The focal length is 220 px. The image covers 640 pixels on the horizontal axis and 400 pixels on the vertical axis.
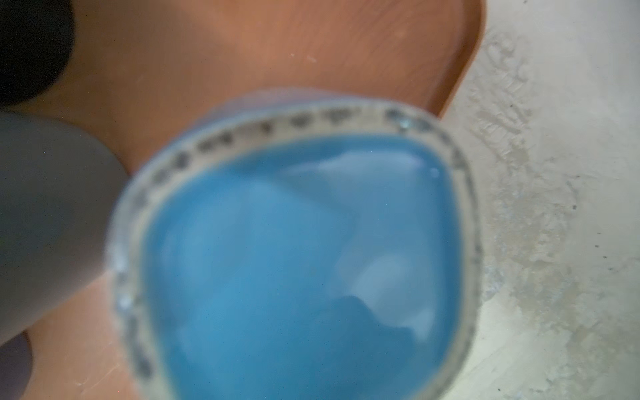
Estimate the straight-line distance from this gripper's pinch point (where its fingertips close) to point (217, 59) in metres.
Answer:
0.127

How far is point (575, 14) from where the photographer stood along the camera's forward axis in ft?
0.518

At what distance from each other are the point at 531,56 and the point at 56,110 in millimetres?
279

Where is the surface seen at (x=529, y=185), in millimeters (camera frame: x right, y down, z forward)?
(165, -8, 173)

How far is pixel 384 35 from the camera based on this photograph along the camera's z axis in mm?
130

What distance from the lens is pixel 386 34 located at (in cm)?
13.0

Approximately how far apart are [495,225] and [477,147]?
0.060m

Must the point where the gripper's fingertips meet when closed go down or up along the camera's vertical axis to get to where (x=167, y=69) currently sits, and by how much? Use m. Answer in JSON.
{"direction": "up", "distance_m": 0.109}

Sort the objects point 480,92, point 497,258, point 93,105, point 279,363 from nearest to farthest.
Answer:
point 279,363 → point 93,105 → point 480,92 → point 497,258

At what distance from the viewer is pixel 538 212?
179 mm

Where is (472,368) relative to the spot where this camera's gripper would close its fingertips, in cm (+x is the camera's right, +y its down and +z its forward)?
(13.4, 8.5, 9.6)

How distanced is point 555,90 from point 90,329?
33.2 centimetres

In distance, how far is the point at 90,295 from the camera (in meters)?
0.119

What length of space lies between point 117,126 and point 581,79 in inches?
12.01

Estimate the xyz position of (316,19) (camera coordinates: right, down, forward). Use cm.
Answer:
(0.0, -8.9, 12.1)

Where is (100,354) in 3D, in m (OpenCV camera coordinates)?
(-0.120, 0.082, 0.125)

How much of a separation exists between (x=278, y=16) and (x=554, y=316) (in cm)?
31.3

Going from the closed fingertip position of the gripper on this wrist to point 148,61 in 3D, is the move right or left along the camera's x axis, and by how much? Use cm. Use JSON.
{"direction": "left", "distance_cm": 8.0}

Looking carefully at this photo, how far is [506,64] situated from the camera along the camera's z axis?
0.153 meters

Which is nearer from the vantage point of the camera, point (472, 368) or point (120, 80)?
point (120, 80)

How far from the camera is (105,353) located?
125mm

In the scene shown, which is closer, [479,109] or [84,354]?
[84,354]

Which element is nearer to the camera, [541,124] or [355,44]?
[355,44]

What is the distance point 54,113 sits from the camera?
104 mm

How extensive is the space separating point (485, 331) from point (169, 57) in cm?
28.3

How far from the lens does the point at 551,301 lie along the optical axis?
0.199m

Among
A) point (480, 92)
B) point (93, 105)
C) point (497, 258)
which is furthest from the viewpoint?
point (497, 258)
